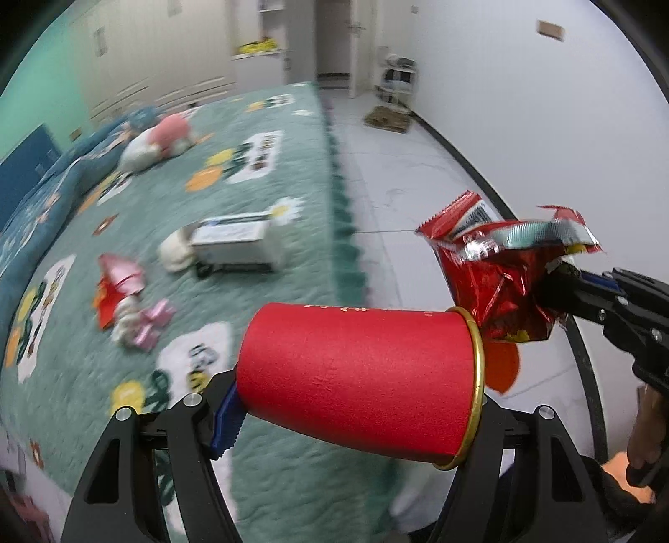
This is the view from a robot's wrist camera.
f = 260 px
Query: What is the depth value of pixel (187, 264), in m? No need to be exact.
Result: Its depth is about 0.32m.
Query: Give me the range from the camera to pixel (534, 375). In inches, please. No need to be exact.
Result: About 27in.
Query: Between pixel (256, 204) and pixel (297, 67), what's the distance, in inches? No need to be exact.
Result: I'd say 141in.
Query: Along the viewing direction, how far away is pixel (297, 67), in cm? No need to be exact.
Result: About 252cm.
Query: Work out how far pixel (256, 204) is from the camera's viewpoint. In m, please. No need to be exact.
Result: 0.39m or so.
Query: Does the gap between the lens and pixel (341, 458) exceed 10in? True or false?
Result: False.
